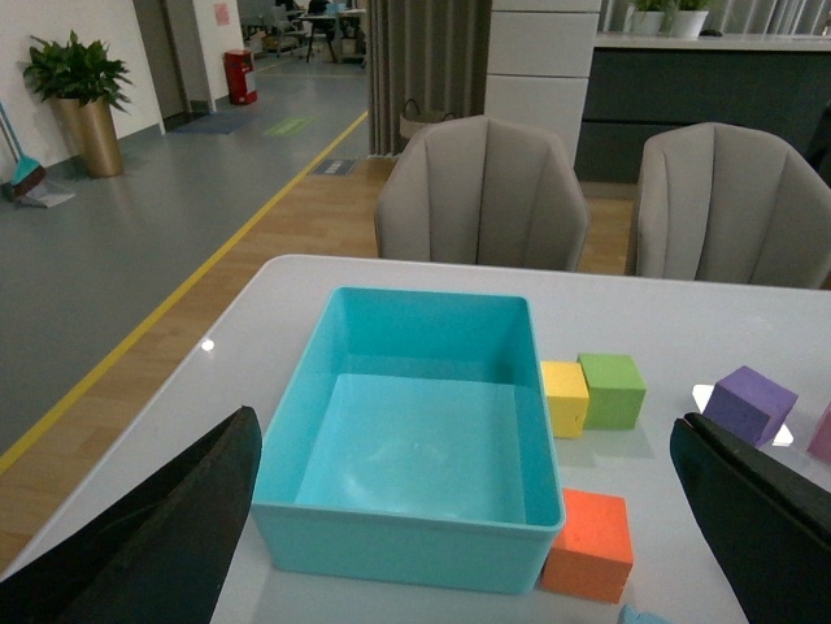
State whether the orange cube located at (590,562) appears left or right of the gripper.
right
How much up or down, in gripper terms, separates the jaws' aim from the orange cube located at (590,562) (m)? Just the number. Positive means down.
0.286
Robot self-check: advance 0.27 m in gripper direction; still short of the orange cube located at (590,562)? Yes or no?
no
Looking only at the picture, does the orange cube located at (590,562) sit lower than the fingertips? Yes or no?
yes
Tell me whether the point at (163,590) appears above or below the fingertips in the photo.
below
